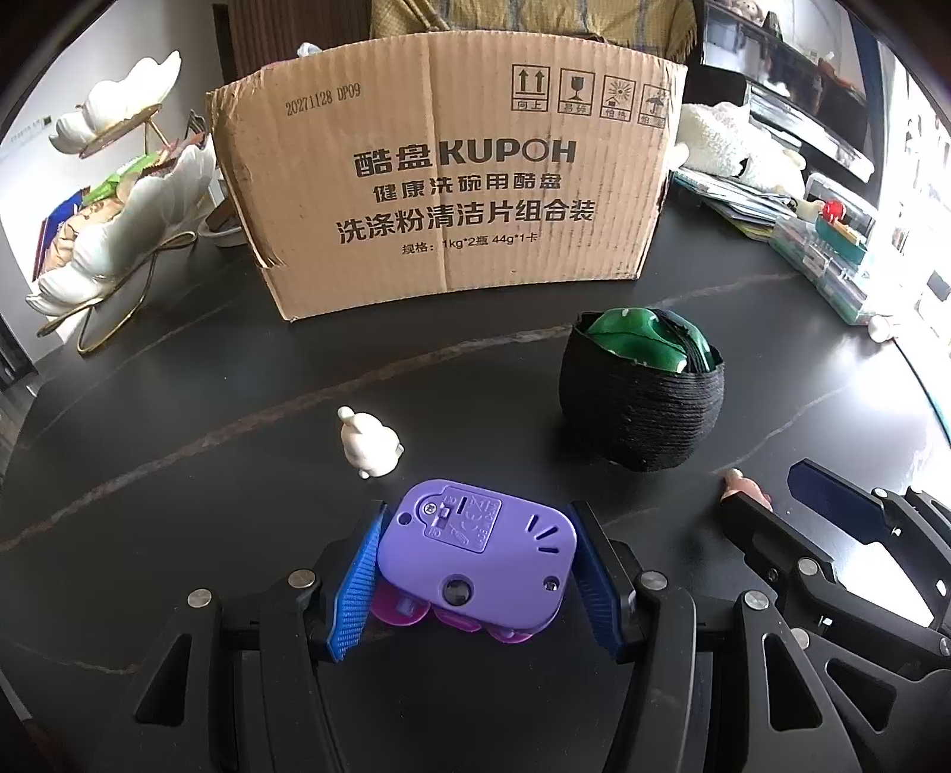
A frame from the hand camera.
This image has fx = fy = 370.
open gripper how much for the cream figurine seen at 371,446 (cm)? 1.8 cm
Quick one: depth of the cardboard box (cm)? 14.0 cm
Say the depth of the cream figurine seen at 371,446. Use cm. 12.9 cm
